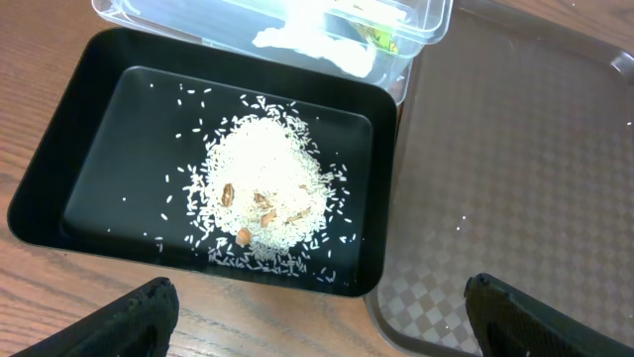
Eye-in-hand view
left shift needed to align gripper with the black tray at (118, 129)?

yes

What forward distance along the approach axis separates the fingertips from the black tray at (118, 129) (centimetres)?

Still 20.7 cm.

